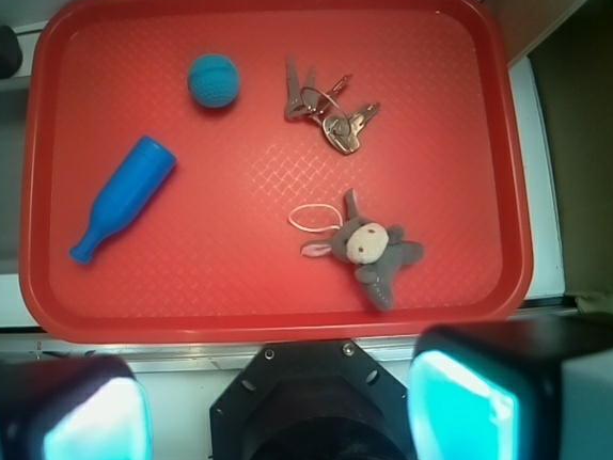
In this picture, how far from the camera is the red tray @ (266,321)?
About 10.5in.
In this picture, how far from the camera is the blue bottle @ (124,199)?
About 9.8in.
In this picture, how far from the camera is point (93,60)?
About 11.1in.
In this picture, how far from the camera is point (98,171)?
About 10.8in.
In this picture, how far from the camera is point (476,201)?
About 11.8in.
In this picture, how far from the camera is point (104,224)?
About 9.7in.
